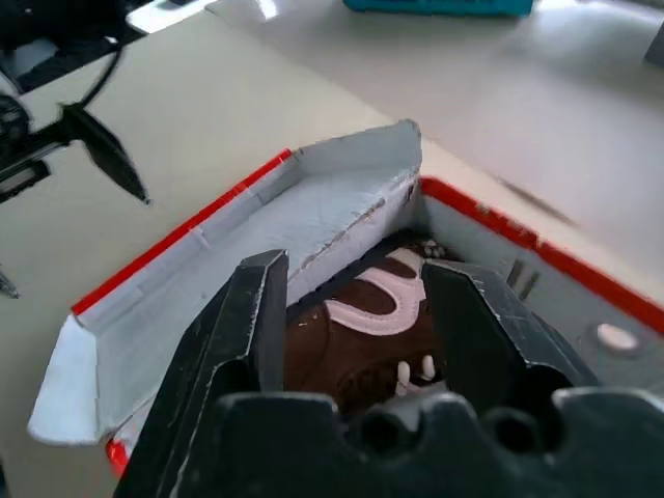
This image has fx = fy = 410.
Compare the depth of the boxed shoe at 362,322 and the spot at 274,264; which is closer to the camera? Reply in plain English.
Between the spot at 274,264 and the boxed shoe at 362,322, the nearer to the camera turns out to be the spot at 274,264.
What is the depth value of the spot at 218,230? Reply in plain English.
The spot at 218,230 is at a depth of 29.5 centimeters.
Find the distance between the spot at 268,202 and the camera. Reply in plain English.
Seen from the camera, the spot at 268,202 lies at a depth of 31.3 centimeters.
With the spot at 367,310 as zero, what's the depth of the spot at 363,68? Reply in plain English.
The distance from the camera to the spot at 363,68 exceeds that to the spot at 367,310 by 22.2 centimeters.
Measured from the camera, is the spot at 308,255 farther than the spot at 231,308? Yes or no?
Yes
What distance is there between the boxed shoe at 362,322 and the spot at 231,308? Reply in plain English.
distance from the boxed shoe at 362,322 to the spot at 231,308 is roughly 15.2 centimeters
distance the spot at 268,202 and the spot at 274,264
Reply in plain English.
The estimated distance from the spot at 274,264 to the spot at 268,202 is 23.1 centimeters.
In the actual world, the spot at 308,255 is how far from the spot at 367,310? Reply in plain English.
Between the spot at 308,255 and the spot at 367,310, the distance is 4.3 centimeters.
